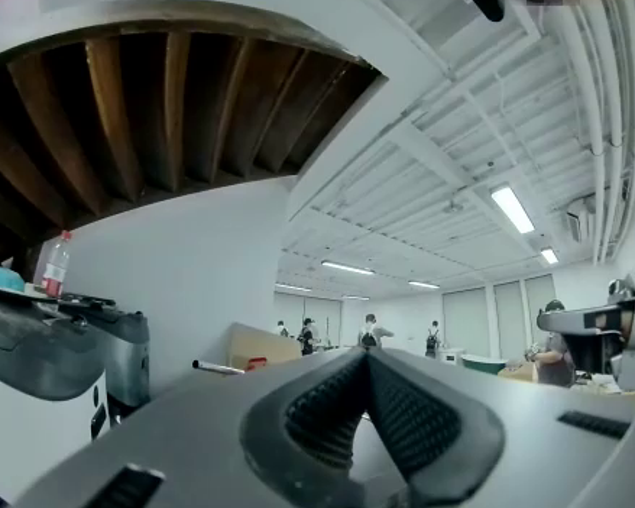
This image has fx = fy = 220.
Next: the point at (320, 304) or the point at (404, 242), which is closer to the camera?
Measured from the camera, the closer of the point at (320, 304) and the point at (404, 242) is the point at (404, 242).

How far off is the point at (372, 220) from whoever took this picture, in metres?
The point at (372, 220) has a depth from the camera of 2.85 m.

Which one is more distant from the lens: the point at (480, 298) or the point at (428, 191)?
Depth comparison of the point at (480, 298) and the point at (428, 191): the farther is the point at (480, 298).

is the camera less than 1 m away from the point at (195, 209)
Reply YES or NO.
NO

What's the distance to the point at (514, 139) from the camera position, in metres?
The z-distance from the camera to the point at (514, 139) is 1.16 m.

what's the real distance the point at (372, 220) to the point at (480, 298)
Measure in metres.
Measured in 3D, the distance from the point at (372, 220) to the point at (480, 298) is 4.06 m.

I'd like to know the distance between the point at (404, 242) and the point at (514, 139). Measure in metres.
The estimated distance from the point at (514, 139) to the point at (404, 242) is 2.29 m.

